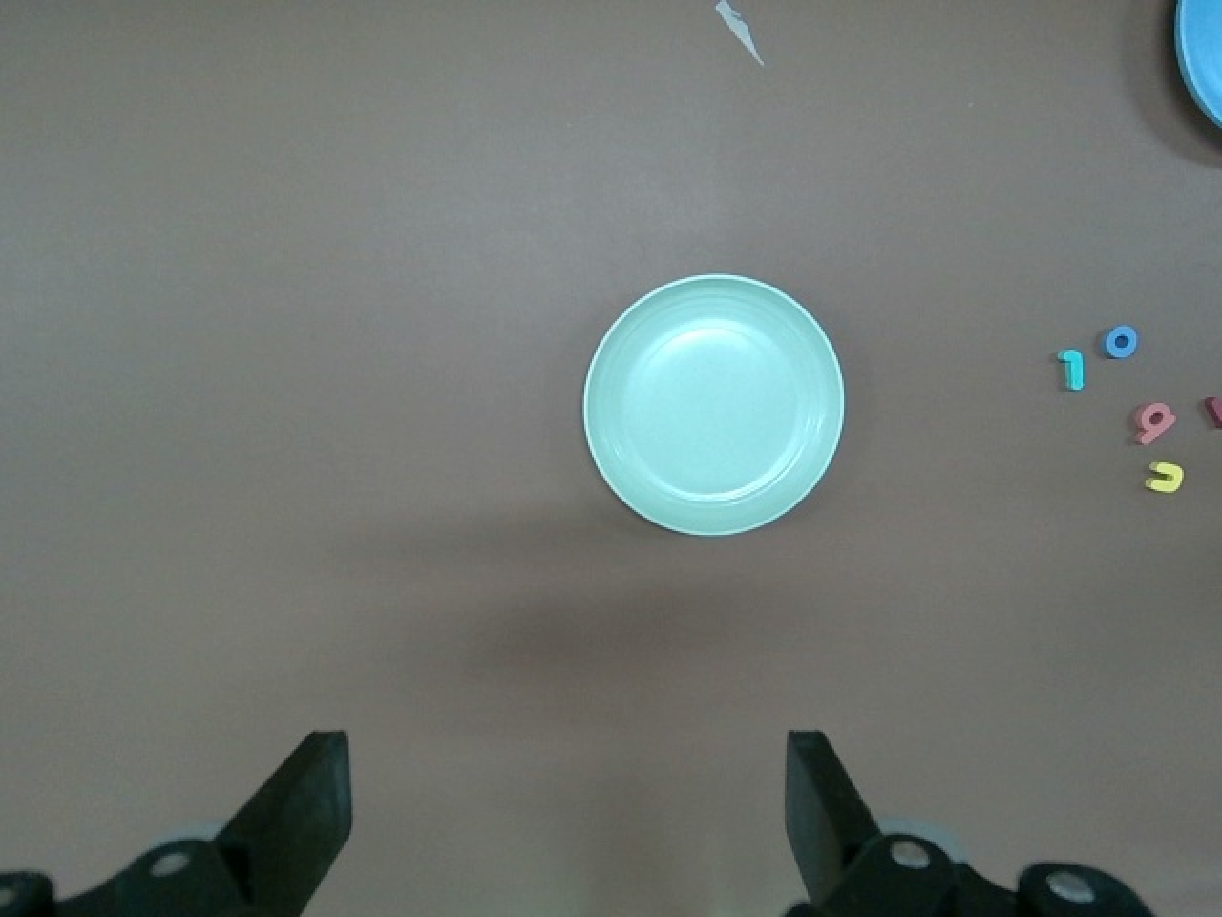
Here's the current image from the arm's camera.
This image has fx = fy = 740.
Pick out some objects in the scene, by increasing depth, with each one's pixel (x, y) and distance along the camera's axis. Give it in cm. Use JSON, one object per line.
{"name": "mint green plate", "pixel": [713, 405], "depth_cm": 57.8}
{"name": "teal number one", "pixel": [1074, 362], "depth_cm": 58.1}

